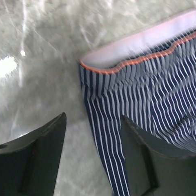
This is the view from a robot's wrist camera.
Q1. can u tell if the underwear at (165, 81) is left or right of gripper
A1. Hmm, right.

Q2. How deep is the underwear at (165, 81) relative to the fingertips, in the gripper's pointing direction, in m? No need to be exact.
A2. The underwear at (165, 81): 0.08 metres.

